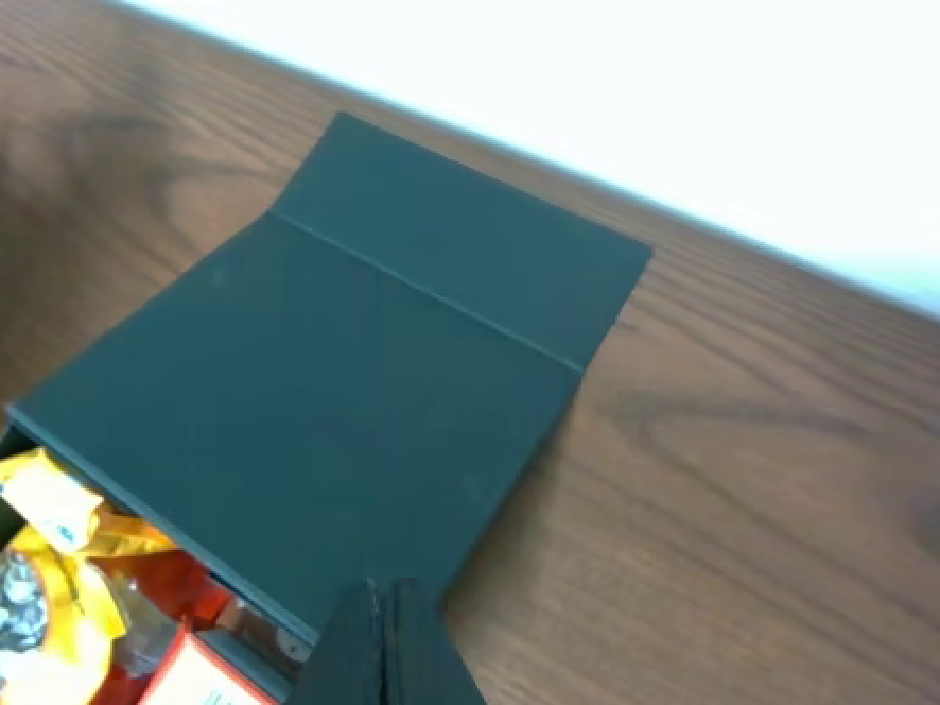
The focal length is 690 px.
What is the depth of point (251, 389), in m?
0.319
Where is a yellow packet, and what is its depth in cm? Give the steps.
Position in the image: (71, 512)
Edges: (53, 544), (91, 490)
Span in pixels = sqrt((91 - 53)**2 + (544 - 490)**2) = 66 px
Real span ~ 2.7 cm
Depth = focal length * real span / span in pixels = 690 * 2.7 / 66 = 28.2 cm
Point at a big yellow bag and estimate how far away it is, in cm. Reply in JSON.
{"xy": [1, 691], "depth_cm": 28.2}
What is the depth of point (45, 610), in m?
0.287
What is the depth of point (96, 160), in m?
0.442
